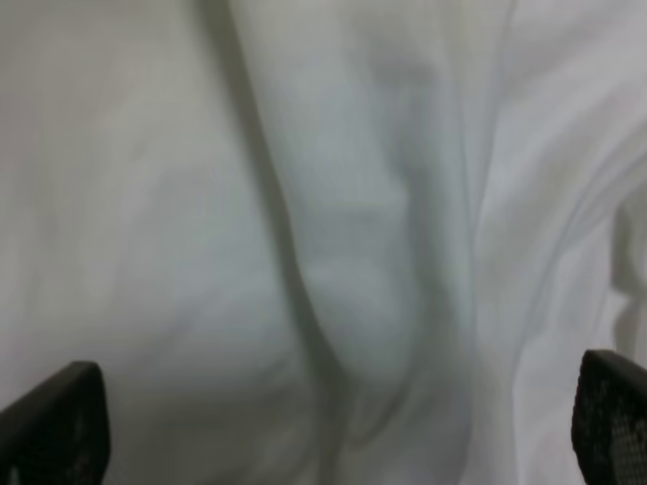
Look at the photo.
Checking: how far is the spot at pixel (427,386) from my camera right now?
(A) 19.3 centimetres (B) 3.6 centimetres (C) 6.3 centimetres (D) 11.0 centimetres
(A) 19.3 centimetres
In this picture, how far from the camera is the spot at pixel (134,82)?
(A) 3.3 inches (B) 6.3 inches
(B) 6.3 inches
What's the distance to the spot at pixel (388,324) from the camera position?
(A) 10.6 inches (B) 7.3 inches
(B) 7.3 inches
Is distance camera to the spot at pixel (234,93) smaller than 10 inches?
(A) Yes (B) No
(A) Yes
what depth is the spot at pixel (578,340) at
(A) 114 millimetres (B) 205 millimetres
(B) 205 millimetres
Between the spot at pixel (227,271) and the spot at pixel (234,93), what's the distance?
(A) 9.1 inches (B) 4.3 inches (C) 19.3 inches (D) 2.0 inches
(D) 2.0 inches
